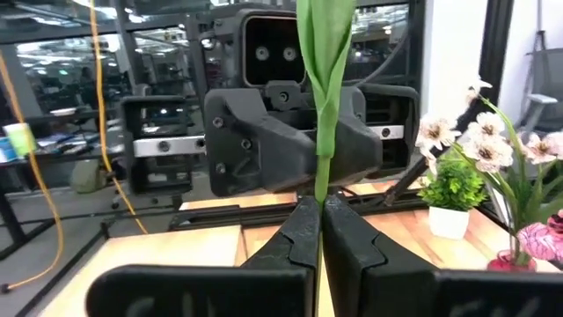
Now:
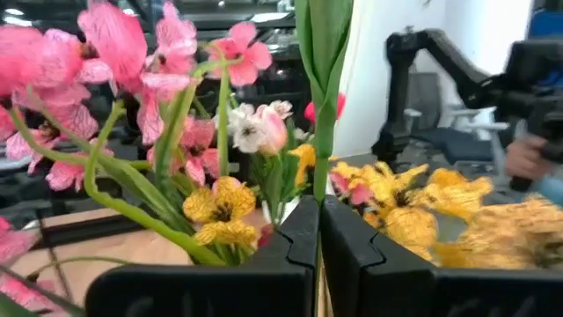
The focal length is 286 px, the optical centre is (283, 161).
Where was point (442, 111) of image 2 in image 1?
out of view
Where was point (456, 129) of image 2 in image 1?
out of view
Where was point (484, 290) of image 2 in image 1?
on the gripper
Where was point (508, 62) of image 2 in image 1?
out of view
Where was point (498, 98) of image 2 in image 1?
out of view
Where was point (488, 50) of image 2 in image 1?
out of view
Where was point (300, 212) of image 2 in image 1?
on the gripper
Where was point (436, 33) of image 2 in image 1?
out of view
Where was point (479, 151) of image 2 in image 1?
out of view
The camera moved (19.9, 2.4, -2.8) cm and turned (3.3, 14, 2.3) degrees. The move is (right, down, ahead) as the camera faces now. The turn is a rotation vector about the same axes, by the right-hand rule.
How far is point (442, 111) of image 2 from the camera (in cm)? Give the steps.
Same point in image 1: out of view, so can't triangulate
Depth ≈ 254.9 cm
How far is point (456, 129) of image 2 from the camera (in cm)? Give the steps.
Same point in image 1: out of view, so can't triangulate
Depth ≈ 254.5 cm
